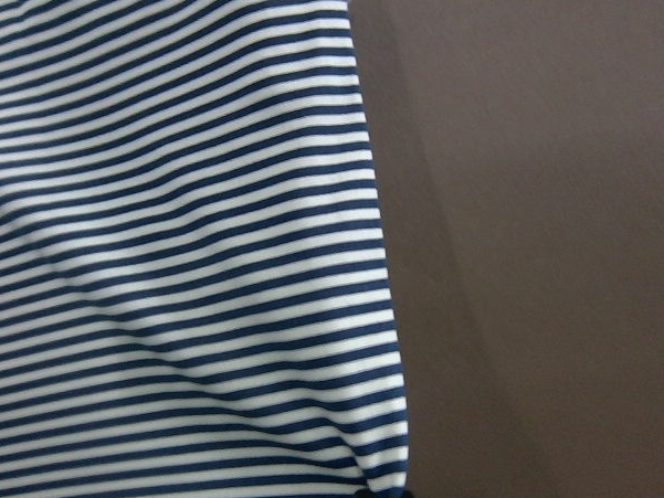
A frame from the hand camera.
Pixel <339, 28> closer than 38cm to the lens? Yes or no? Yes
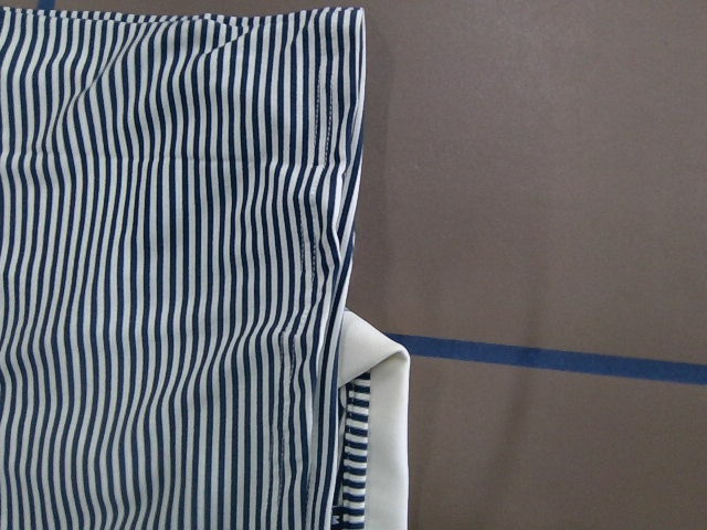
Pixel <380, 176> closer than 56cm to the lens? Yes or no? Yes
